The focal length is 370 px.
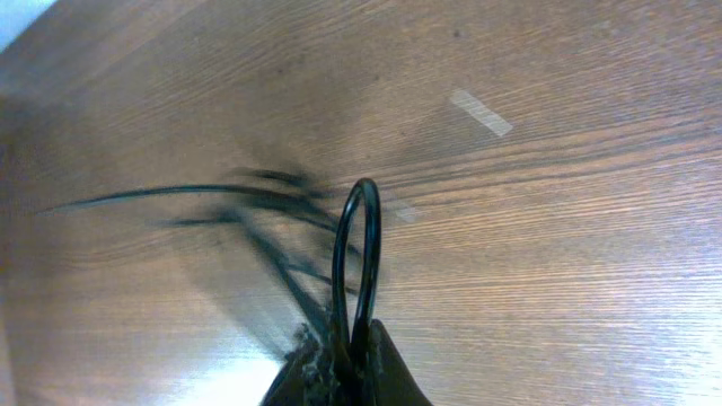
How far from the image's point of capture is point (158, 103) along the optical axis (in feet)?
1.524

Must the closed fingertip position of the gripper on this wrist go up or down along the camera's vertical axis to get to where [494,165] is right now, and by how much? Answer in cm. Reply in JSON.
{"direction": "up", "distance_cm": 6.3}

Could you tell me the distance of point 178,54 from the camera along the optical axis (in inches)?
17.34

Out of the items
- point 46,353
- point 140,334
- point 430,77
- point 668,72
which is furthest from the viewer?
point 46,353

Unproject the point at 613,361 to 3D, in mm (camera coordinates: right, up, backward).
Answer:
(173, -108, -245)

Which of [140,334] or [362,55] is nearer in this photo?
[362,55]

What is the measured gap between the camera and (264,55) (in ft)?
1.234

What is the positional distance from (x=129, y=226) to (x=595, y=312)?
1.804 ft

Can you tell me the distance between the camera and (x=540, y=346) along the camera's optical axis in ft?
0.874

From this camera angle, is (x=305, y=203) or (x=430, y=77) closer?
(x=430, y=77)

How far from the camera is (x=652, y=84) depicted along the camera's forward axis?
22.7 cm

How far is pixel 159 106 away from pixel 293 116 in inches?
8.60

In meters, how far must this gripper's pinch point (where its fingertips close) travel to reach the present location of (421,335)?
0.235

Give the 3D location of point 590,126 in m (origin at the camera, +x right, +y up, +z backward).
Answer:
(0.156, 0.051, -0.244)

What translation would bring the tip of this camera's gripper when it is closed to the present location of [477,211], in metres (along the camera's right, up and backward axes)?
(0.093, 0.028, -0.188)

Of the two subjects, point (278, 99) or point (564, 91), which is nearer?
point (564, 91)

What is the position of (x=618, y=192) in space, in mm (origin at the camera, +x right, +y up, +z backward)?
(172, 7, -239)

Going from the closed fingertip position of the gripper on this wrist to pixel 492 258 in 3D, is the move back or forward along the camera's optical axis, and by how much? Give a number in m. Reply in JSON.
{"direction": "forward", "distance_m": 0.185}

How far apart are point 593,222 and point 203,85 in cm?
41.0

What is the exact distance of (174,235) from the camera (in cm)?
46.2

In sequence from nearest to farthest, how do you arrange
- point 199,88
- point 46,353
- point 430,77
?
point 430,77, point 199,88, point 46,353

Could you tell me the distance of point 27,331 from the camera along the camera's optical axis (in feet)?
2.267

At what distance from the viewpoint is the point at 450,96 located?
288 mm

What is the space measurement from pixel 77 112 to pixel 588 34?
67.1cm

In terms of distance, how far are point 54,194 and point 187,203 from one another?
13.58 inches

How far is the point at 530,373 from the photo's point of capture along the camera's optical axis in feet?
0.887
